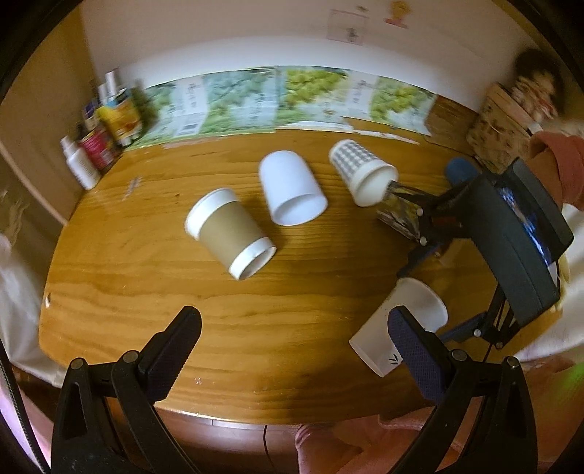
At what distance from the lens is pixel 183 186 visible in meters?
0.312

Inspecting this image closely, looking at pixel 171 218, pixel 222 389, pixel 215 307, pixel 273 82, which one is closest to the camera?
pixel 222 389

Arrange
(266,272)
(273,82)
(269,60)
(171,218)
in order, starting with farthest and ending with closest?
1. (273,82)
2. (269,60)
3. (171,218)
4. (266,272)

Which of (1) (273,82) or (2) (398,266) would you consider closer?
(2) (398,266)

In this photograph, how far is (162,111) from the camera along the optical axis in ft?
1.295

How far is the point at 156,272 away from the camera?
9.72 inches

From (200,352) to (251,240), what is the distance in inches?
5.28

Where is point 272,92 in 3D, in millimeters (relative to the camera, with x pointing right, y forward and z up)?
(-42, 394, 321)

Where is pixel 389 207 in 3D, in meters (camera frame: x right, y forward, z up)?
(0.117, 0.252, 0.044)

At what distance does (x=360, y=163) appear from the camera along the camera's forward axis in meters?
0.261

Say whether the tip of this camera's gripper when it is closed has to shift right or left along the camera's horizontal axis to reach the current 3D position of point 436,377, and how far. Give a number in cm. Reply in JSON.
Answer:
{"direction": "right", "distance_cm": 5.2}

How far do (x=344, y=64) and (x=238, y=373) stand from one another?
0.534 m

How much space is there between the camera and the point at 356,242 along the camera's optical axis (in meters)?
0.277

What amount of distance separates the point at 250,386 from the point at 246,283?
0.377 feet

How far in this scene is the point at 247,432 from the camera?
69.4 cm

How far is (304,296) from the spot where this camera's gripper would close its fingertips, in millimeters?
116

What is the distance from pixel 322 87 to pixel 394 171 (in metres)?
0.275

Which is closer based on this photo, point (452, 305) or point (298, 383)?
point (298, 383)

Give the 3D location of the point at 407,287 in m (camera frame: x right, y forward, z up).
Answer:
(0.109, 0.191, -0.041)

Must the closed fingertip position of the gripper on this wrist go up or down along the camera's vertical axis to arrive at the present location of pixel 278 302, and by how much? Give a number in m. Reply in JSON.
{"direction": "down", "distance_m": 0.028}

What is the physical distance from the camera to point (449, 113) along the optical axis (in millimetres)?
395

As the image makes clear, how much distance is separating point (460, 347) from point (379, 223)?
0.211m

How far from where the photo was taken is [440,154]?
390mm

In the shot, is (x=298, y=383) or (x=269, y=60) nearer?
(x=298, y=383)

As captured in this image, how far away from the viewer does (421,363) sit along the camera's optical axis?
0.230ft

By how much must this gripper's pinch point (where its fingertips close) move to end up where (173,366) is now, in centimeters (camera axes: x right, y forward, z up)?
(-5.0, -5.6, -1.7)

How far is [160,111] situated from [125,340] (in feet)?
1.597
